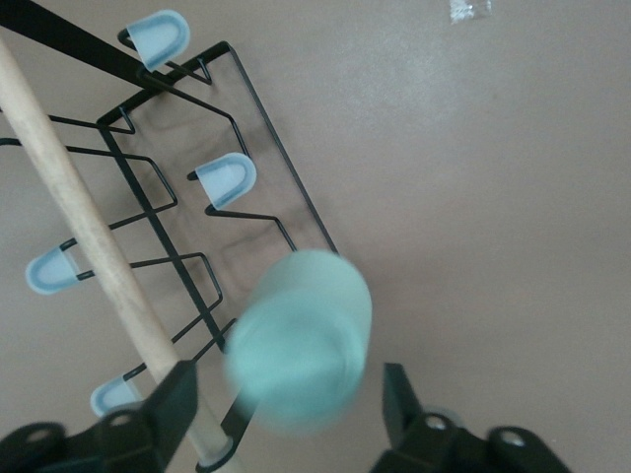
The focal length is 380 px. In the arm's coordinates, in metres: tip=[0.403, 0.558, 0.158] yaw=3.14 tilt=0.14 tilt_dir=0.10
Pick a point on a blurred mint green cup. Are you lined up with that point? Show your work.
Blurred mint green cup: at (301, 341)
Spot straight below the gripper: (292, 376)
Error right in the image ~ 0.003 m
Error up in the image ~ 0.014 m
Image right, in the arm's axes = (cos(yaw), sin(yaw)) = (cos(3.14), sin(3.14)) = (-1.000, 0.002)
Image up, in the arm's axes = (-sin(yaw), cos(yaw)) = (-0.002, -1.000)
Move = error right * image right + error up * image up = 0.003 * (-1.000, 0.002) + 0.014 * (-0.002, -1.000) = (-0.003, -0.014) m
New position = tip + move = (0.403, 0.558) + (-0.003, -0.014) = (0.400, 0.544) m
Length of the move = sqrt((-0.003)**2 + (-0.014)**2) = 0.014 m
Lined up (within 0.02 m)? 0.014 < 0.02, so yes
